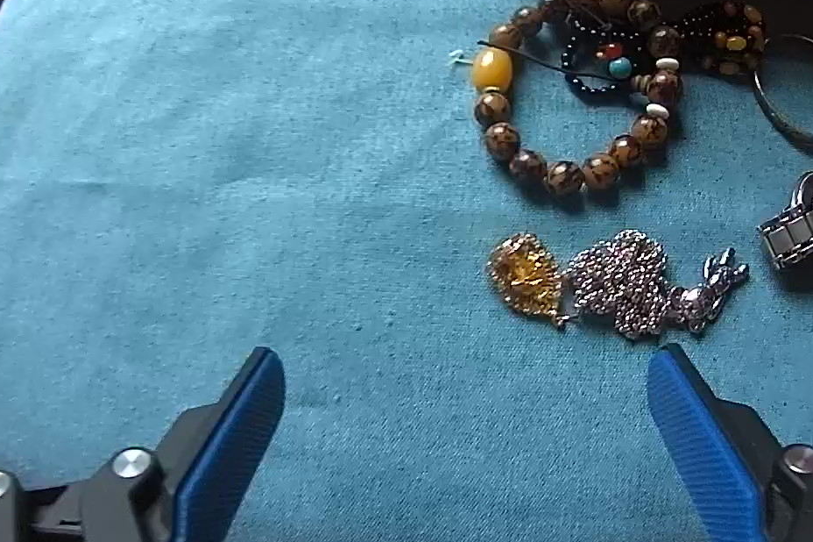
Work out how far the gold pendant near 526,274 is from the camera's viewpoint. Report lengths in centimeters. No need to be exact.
Looks like 16 cm.

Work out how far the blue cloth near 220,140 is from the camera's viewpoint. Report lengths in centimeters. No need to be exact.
Looks like 17 cm.

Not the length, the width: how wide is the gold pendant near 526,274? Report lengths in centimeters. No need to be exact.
Looks like 2 cm.

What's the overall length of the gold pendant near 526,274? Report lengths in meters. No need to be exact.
Estimated 0.03 m.

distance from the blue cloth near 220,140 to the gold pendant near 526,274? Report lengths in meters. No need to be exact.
They're about 0.11 m apart.

